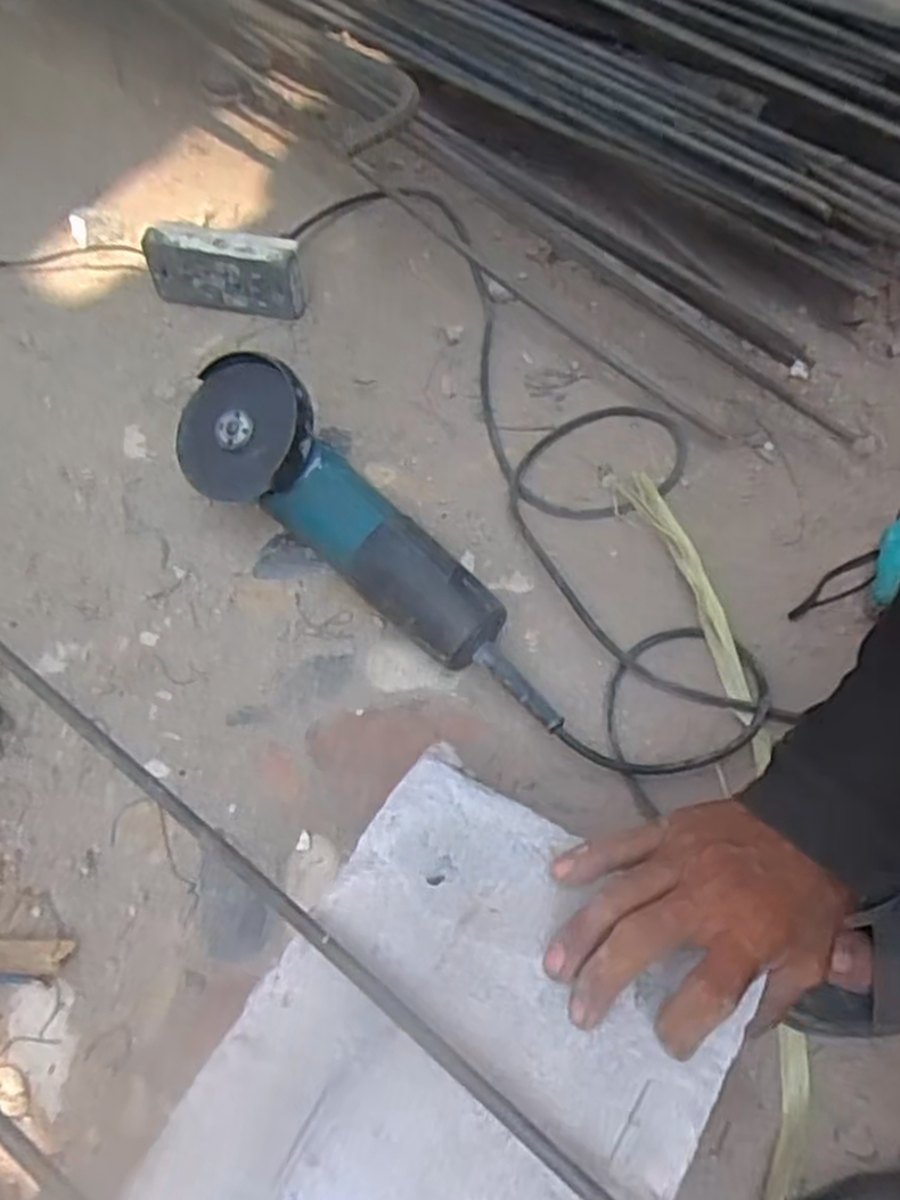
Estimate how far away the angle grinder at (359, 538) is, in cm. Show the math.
Edges: (215, 360), (553, 732)
Actual span ≈ 34.5 cm
Span in pixels = sqrt((553 - 215)^2 + (732 - 360)^2) = 503 px
Focal length ≈ 830 px
Depth = focal length * actual span / span in pixels = 830 * 34.5 / 503 = 56.9 cm
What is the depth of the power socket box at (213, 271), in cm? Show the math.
Edges: (144, 257), (303, 281)
Actual span ≈ 14.2 cm
Span in pixels = sqrt((303 - 144)^2 + (281 - 257)^2) = 161 px
Depth = focal length * actual span / span in pixels = 830 * 14.2 / 161 = 73.2 cm
